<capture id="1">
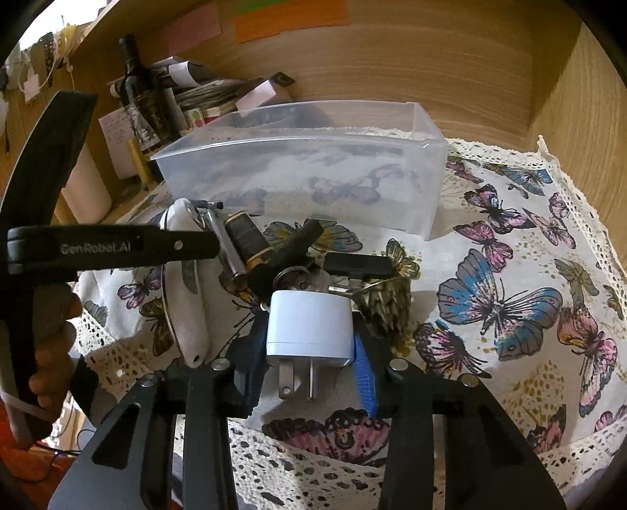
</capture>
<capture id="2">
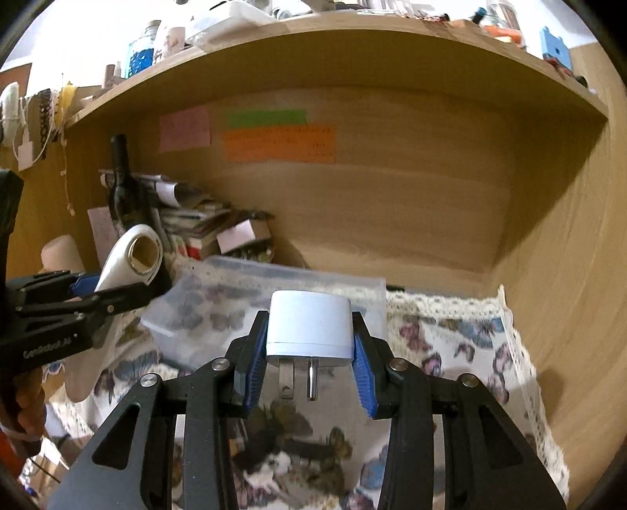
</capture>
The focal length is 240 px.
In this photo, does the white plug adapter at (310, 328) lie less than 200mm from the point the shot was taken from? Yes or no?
yes
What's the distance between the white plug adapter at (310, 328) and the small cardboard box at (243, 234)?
324mm
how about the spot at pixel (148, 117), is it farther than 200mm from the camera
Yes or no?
yes
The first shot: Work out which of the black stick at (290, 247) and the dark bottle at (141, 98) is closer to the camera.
the black stick
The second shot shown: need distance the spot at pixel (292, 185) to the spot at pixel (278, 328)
349mm
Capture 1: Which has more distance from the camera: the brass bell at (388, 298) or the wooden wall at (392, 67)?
the wooden wall
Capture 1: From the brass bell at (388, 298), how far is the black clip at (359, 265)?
47mm
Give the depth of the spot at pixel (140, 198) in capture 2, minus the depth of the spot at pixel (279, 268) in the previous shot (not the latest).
162mm
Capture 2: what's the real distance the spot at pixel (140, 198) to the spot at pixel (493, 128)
578mm
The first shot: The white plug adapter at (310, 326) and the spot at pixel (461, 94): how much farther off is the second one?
173mm
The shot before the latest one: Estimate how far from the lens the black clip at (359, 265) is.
156mm
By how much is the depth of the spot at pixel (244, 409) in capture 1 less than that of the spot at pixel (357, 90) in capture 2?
237mm
